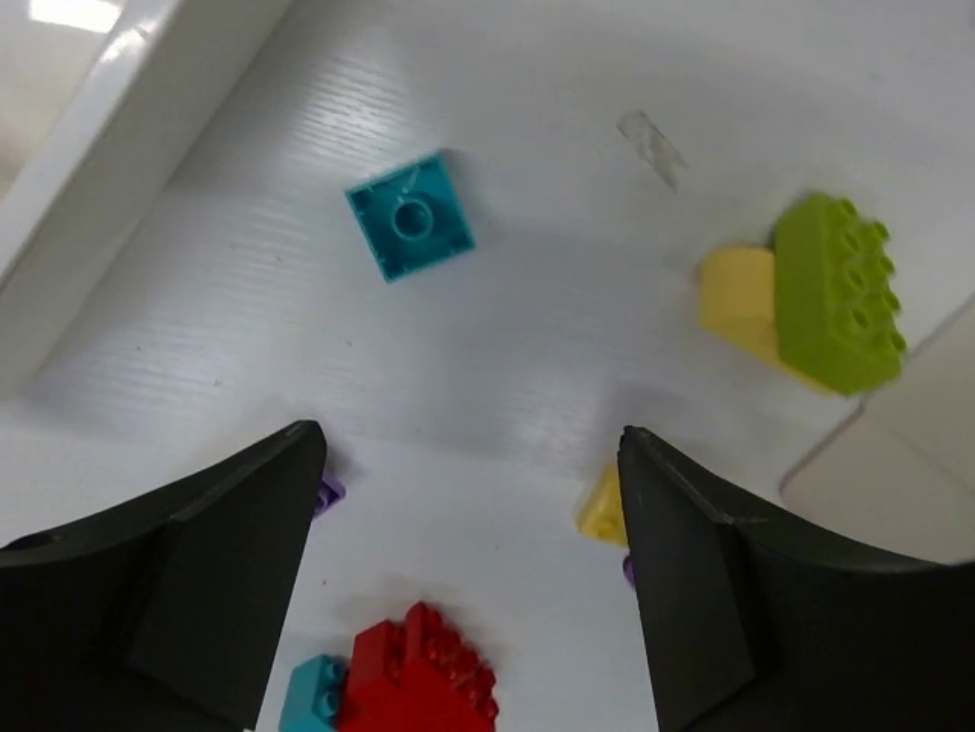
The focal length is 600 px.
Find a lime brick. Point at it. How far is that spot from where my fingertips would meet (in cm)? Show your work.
Where the fingertips would meet: pixel (463, 438), depth ≈ 14.9 cm
Lime brick: pixel (838, 305), depth ≈ 18.1 cm
Forward = object depth - fingertip depth = 18.1 - 14.9 = 3.2 cm
Right of the fingertips ≈ 11.3 cm
Down from the fingertips ≈ -3.7 cm
Distance = √(forward² + right² + down²) = √(3.2² + 11.3² + (-3.7)²) = 12.3 cm
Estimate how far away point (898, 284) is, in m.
0.234
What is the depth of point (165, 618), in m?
0.080
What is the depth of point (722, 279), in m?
0.211
